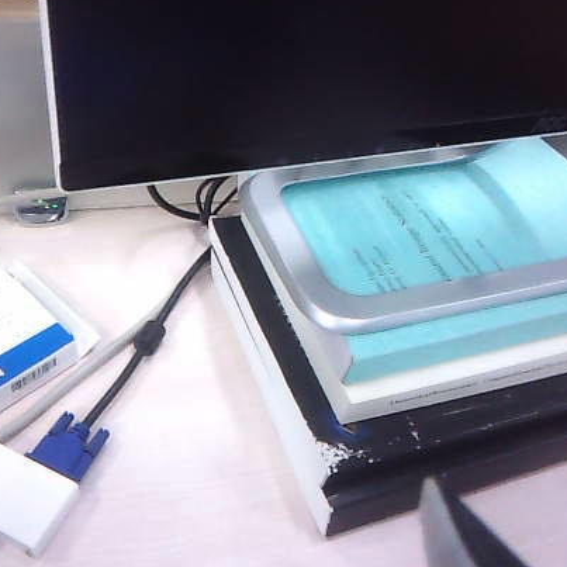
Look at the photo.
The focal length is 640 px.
[request] I want to touch the monitor. How should I move, in my own frame, in mm? No need to be exact. Return JSON. Count left and down and forward as positive.
[reply] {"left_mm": -4, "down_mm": -26, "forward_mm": 195}
